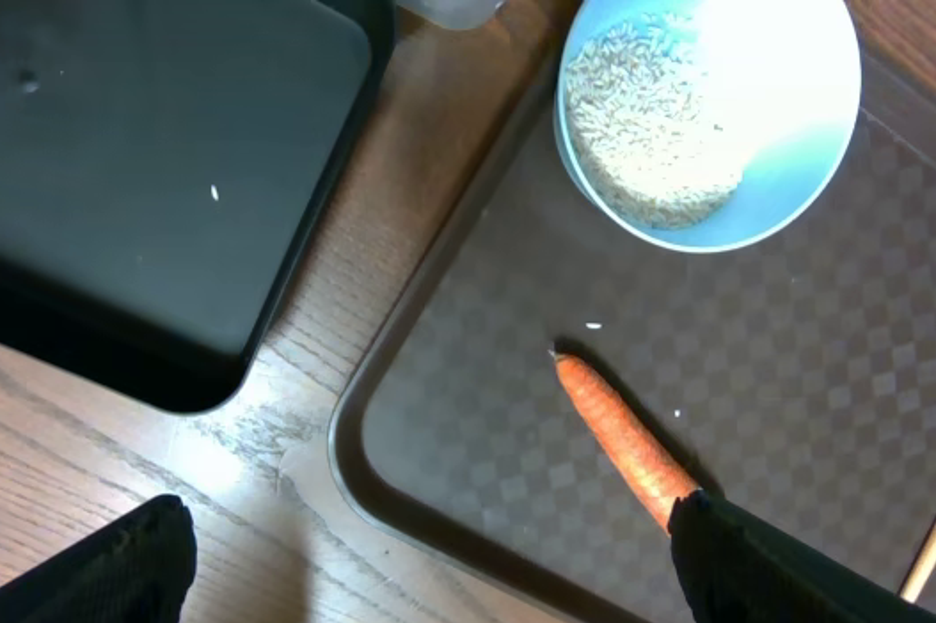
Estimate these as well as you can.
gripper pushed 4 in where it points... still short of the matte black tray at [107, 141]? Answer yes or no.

yes

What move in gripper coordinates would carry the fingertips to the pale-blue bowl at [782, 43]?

right 5.8 in / up 2.8 in / forward 7.6 in

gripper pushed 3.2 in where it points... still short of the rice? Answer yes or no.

yes

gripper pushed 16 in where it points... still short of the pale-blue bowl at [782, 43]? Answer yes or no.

no

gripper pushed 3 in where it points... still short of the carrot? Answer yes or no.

yes

